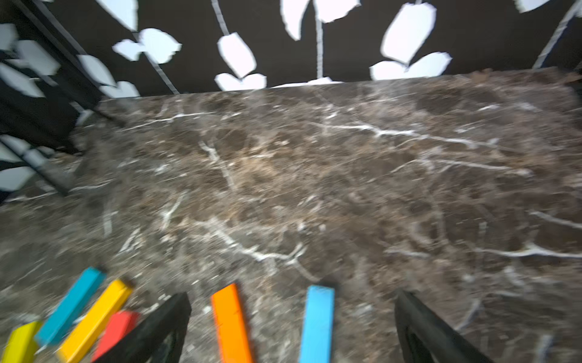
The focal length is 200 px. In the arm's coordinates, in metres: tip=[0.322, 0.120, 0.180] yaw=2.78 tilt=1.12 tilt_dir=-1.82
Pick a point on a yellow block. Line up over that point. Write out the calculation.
Yellow block: at (79, 342)
Going straight down, the gripper lands at: (321, 329)
Offset right in the image ≈ -0.312 m
Offset up in the image ≈ -0.011 m
Image right, in the arm's axes = (cos(yaw), sin(yaw)) = (cos(2.78), sin(2.78)) = (-0.935, 0.354)
Image up, in the arm's axes = (-sin(yaw), cos(yaw)) = (-0.354, -0.935)
Move = offset right · image right + offset up · image up = -0.312 · (-0.935, 0.354) + (-0.011) · (-0.354, -0.935) = (0.296, -0.100) m
Target = tip + move = (0.322, 0.120) + (0.296, -0.100) = (0.618, 0.020) m
Length of the move = √(0.296² + (-0.100)²) = 0.312 m
Lined up before the move (within 0.02 m)? 0.312 ≥ 0.02, so no
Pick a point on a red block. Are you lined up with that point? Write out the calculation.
Red block: at (124, 319)
Going straight down, the gripper lands at: (321, 329)
Offset right in the image ≈ -0.255 m
Offset up in the image ≈ 0.012 m
Image right, in the arm's axes = (cos(yaw), sin(yaw)) = (cos(2.78), sin(2.78)) = (-0.935, 0.354)
Image up, in the arm's axes = (-sin(yaw), cos(yaw)) = (-0.354, -0.935)
Move = offset right · image right + offset up · image up = -0.255 · (-0.935, 0.354) + 0.012 · (-0.354, -0.935) = (0.234, -0.101) m
Target = tip + move = (0.322, 0.120) + (0.234, -0.101) = (0.556, 0.019) m
Length of the move = √(0.234² + (-0.101)²) = 0.255 m
Lined up (within 0.02 m)? 0.255 ≥ 0.02, so no
